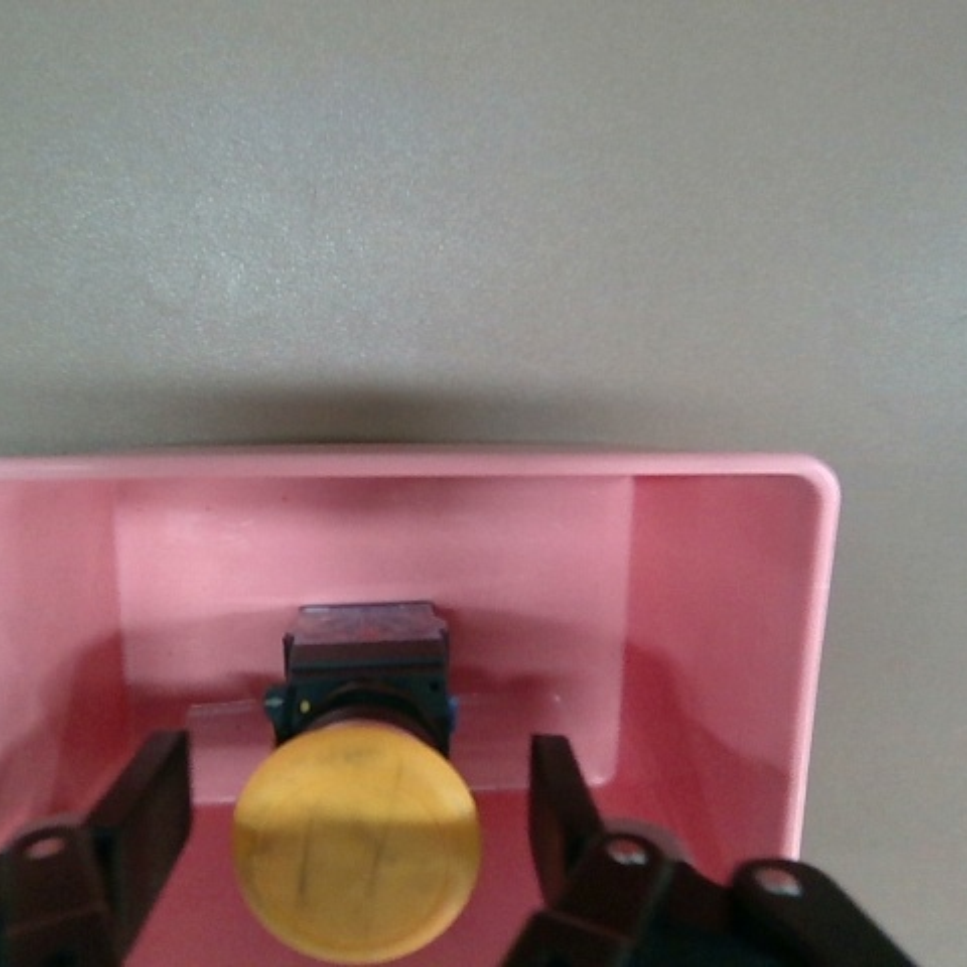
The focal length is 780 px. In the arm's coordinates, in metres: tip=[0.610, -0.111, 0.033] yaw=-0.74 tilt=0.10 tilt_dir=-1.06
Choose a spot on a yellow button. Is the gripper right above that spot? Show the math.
Yellow button: pixel (355, 855)
Going straight down, the gripper lands at: (364, 770)
Offset right in the picture: about -0.002 m
Offset up in the picture: about 0.011 m (measured in the arm's xy plane; from this camera angle, the point appears below the landing spot)
Picture right, in the arm's axes = (cos(yaw), sin(yaw)) = (cos(-0.74), sin(-0.74)) = (0.738, -0.674)
Picture up, in the arm's axes = (-sin(yaw), cos(yaw)) = (0.674, 0.738)
Move = offset right * picture right + offset up * picture up = -0.002 * (0.738, -0.674) + 0.011 * (0.674, 0.738) = (0.006, 0.009) m
Goal = tip + move = (0.610, -0.111) + (0.006, 0.009) = (0.616, -0.102) m
Length of the move = sqrt(0.006^2 + 0.009^2) = 0.011 m
Lined up (within 0.02 m)? 0.011 < 0.02, so yes
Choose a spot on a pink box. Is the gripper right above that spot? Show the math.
Pink box: pixel (371, 470)
Going straight down, the gripper lands at: (364, 770)
Offset right in the picture: about 0.002 m
Offset up in the picture: about 0.067 m
Picture right, in the arm's axes = (cos(yaw), sin(yaw)) = (cos(-0.74), sin(-0.74)) = (0.738, -0.674)
Picture up, in the arm's axes = (-sin(yaw), cos(yaw)) = (0.674, 0.738)
Move = offset right * picture right + offset up * picture up = 0.002 * (0.738, -0.674) + 0.067 * (0.674, 0.738) = (0.047, 0.048) m
Goal = tip + move = (0.610, -0.111) + (0.047, 0.048) = (0.657, -0.063) m
Length of the move = sqrt(0.047^2 + 0.048^2) = 0.067 m
Lined up (within 0.02 m)? 0.067 >= 0.02, so no
